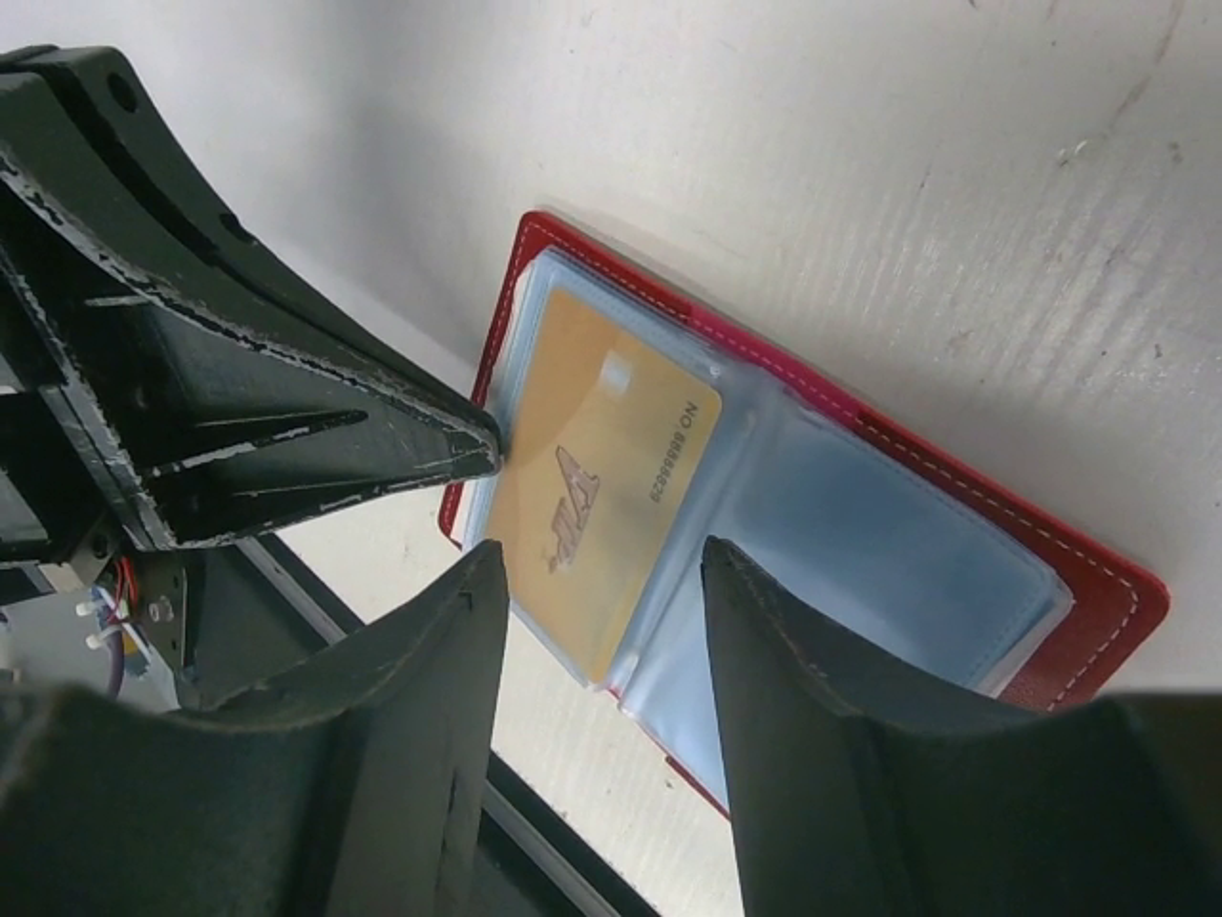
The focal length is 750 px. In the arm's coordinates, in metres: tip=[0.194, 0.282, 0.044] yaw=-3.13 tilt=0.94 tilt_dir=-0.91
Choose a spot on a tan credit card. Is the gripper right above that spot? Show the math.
Tan credit card: pixel (613, 425)
Going straight down, the gripper lands at: (671, 532)
Error right in the image ≈ -0.016 m
Error up in the image ≈ 0.022 m
Image right, in the arm's axes = (cos(yaw), sin(yaw)) = (cos(-3.13), sin(-3.13)) = (-1.000, -0.012)
Image up, in the arm's axes = (-sin(yaw), cos(yaw)) = (0.012, -1.000)
Move = error right · image right + error up · image up = -0.016 · (-1.000, -0.012) + 0.022 · (0.012, -1.000) = (0.016, -0.022) m
New position = tip + move = (0.194, 0.282) + (0.016, -0.022) = (0.210, 0.260) m
Distance to move = √(0.016² + (-0.022)²) = 0.027 m
Lined up (within 0.02 m)? 0.027 ≥ 0.02, so no
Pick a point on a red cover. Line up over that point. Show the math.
Red cover: pixel (1121, 602)
Going straight down, the gripper lands at: (671, 532)
Error right in the image ≈ 0.083 m
Error up in the image ≈ -0.001 m
Image right, in the arm's axes = (cos(yaw), sin(yaw)) = (cos(-3.13), sin(-3.13)) = (-1.000, -0.012)
Image up, in the arm's axes = (-sin(yaw), cos(yaw)) = (0.012, -1.000)
Move = error right · image right + error up · image up = 0.083 · (-1.000, -0.012) + (-0.001) · (0.012, -1.000) = (-0.083, 0.000) m
New position = tip + move = (0.194, 0.282) + (-0.083, 0.000) = (0.111, 0.282) m
Distance to move = √((-0.083)² + 0.000²) = 0.083 m
Lined up before the move (within 0.02 m)? 0.083 ≥ 0.02, so no
